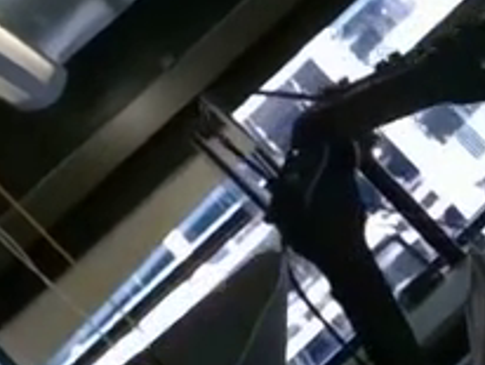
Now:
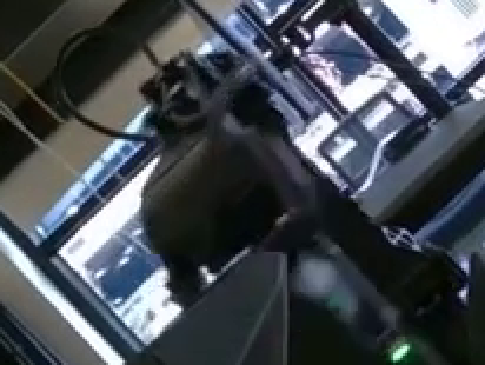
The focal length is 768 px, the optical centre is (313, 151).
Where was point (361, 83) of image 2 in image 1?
[371, 226]
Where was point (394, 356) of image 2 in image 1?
moved
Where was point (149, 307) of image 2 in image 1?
out of view
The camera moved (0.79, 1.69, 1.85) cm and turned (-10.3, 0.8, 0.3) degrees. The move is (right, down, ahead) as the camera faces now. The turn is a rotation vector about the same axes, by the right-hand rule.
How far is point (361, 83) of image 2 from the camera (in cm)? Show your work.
In image 1: (371, 226)
Lens distortion: small
Corrected for the turn = (371, 226) rotated by (10.3, -0.8, -0.3) degrees = (360, 87)
Shift in y = 87 - 83 = 4 px, too small to triangulate
Depth ≈ 309.0 cm
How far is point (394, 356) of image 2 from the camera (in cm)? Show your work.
In image 1: it moved, so can't triangulate
Depth ≈ 31.8 cm
